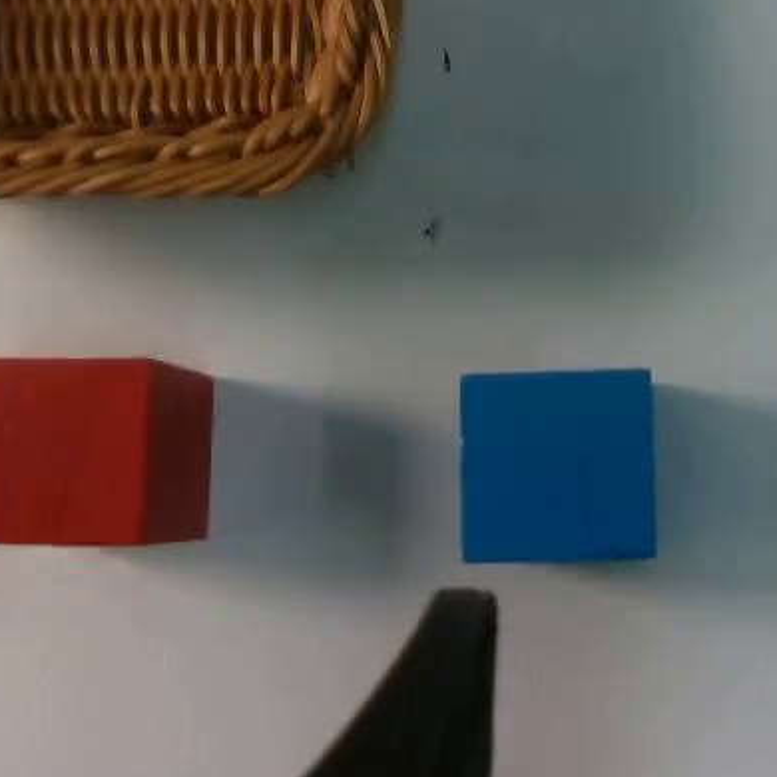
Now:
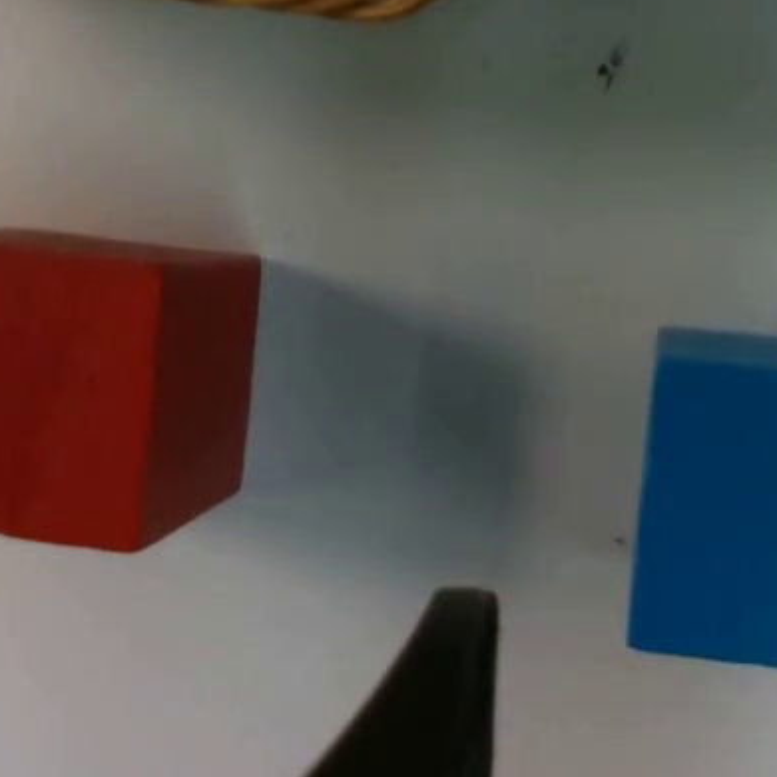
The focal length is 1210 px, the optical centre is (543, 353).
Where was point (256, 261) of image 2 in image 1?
[208, 377]
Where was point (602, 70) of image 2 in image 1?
[426, 232]
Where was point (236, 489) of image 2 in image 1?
[204, 536]
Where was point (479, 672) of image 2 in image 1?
on the gripper
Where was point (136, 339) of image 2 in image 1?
[137, 407]
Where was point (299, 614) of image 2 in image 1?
[255, 622]
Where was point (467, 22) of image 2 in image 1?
[337, 212]
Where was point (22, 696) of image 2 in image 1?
[57, 714]
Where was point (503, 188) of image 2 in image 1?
[370, 312]
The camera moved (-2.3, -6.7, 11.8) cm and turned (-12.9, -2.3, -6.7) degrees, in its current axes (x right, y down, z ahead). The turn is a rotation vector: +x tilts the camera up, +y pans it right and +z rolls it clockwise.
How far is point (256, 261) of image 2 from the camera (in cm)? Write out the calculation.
In image 1: (208, 377)
Lens distortion: small
With the camera's turn undone = (208, 377) rotated by (12.9, 2.3, 6.7) degrees = (268, 65)
Parallax in y = 65 - 261 = -196 px
Pixels from centre = 65 - 353 = -288 px
Depth = (focal length * move down - pixels from centre * move ahead) / parallax = (1210 * (-6.7) - (-288) * 11.8) / (-196) = (-8107 - (-3398.4)) / (-196) = -4708.6 / (-196) = 24.0 cm
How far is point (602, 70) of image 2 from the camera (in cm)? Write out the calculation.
In image 1: (426, 232)
Lens distortion: small
With the camera's turn undone = (426, 232) rotated by (12.9, 2.3, 6.7) degrees = (502, -64)
Parallax in y = -64 - 70 = -134 px
Pixels from centre = -64 - 353 = -417 px
Depth = (focal length * move down - pixels from centre * move ahead) / parallax = (1210 * (-6.7) - (-417) * 11.8) / (-134) = (-8107 - (-4920.6)) / (-134) = -3186.4 / (-134) = 23.8 cm
